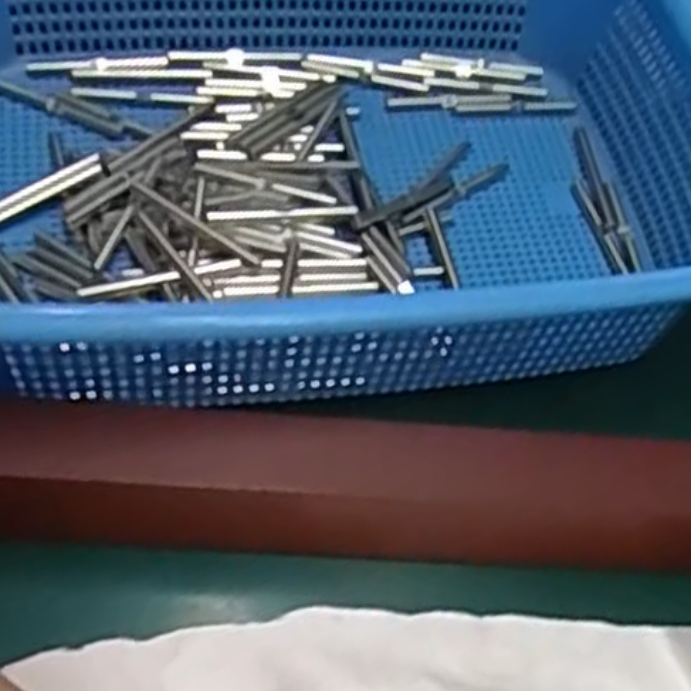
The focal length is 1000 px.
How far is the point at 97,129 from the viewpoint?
1.298 feet

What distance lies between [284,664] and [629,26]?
28.0 cm

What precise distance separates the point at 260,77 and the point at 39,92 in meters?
0.086

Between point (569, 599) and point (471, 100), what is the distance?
0.714 ft

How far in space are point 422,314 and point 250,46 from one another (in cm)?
20.3

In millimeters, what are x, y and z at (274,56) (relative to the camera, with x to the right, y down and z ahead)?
(-29, -119, 429)

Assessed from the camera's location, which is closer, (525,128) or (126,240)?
(126,240)

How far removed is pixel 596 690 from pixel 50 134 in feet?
0.922

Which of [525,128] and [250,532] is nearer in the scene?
[250,532]

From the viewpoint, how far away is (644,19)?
1.283 ft

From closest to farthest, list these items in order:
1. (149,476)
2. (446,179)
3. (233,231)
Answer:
(149,476) < (233,231) < (446,179)

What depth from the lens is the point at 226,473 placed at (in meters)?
0.273

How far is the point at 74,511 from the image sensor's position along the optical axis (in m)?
0.282

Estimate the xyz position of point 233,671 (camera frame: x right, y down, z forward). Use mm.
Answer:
(-31, 92, 278)

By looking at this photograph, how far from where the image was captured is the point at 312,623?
0.946 feet

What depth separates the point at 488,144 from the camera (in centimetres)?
41.4

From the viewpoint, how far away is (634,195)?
1.290 feet

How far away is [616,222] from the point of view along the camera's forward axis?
0.392 m

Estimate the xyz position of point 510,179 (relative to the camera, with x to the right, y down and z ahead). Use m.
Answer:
(0.066, -0.066, 0.405)

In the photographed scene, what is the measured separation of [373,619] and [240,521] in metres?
0.049

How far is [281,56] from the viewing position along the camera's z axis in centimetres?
42.9

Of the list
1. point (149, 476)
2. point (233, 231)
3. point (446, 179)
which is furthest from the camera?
point (446, 179)

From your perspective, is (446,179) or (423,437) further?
(446,179)
